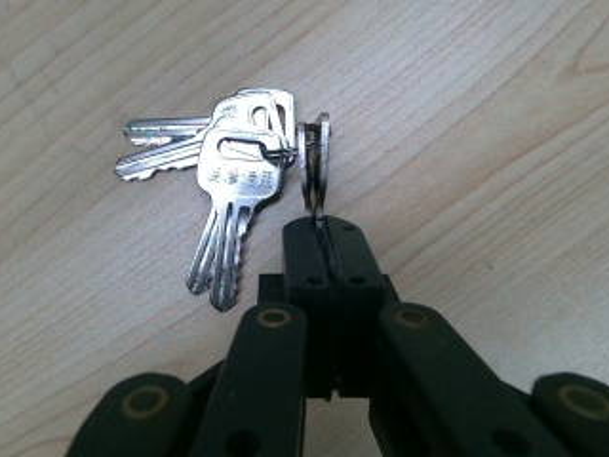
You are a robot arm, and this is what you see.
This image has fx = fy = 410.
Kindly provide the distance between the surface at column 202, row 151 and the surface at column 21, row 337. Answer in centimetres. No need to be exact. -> That's roughly 8cm.
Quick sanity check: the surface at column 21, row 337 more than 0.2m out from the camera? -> no
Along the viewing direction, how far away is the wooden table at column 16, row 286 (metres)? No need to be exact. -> Approximately 0.12m.
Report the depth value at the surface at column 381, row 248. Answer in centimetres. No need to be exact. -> Roughly 12cm from the viewpoint.
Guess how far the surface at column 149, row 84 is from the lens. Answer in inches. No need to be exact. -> Depth: 5in.
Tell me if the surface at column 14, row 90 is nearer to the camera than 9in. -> yes
